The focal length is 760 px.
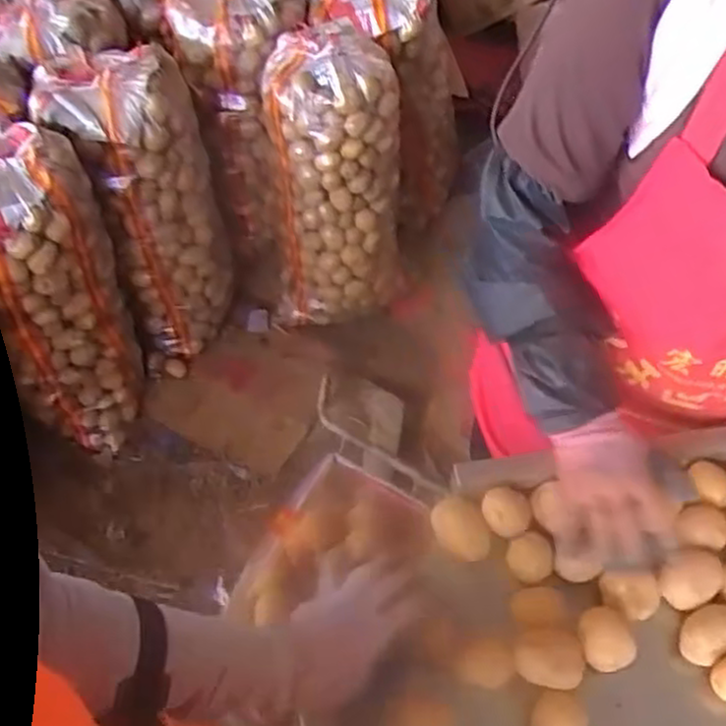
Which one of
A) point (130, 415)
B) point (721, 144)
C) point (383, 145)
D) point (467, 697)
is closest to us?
point (721, 144)

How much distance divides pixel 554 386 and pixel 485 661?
0.258 metres

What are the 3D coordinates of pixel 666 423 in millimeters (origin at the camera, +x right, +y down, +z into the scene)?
(334, 67, 838)

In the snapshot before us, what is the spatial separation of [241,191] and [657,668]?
123.2 cm

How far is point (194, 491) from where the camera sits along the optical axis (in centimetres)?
154.8

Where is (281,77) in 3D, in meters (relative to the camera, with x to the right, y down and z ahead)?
(-0.142, -0.499, 1.331)

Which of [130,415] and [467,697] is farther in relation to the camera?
[130,415]

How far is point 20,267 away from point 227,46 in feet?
1.803

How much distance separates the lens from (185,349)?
161.8 centimetres

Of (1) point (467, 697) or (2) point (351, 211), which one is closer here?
(1) point (467, 697)

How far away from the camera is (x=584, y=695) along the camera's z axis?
66.3 centimetres

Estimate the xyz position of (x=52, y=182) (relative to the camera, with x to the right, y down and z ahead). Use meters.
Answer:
(-0.463, -0.269, 1.136)

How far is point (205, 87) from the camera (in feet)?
4.801

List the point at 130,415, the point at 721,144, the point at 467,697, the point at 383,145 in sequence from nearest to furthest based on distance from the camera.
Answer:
the point at 721,144, the point at 467,697, the point at 383,145, the point at 130,415

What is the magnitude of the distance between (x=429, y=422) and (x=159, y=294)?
2.088 ft

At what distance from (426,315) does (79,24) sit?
0.920 metres

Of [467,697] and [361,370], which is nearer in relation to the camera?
[467,697]

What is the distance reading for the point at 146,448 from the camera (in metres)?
1.537

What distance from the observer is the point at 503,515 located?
28.67 inches

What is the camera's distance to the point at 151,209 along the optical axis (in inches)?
54.32

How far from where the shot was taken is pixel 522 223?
0.674 m

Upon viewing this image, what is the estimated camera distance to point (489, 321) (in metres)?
0.731

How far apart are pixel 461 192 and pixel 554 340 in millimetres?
1520
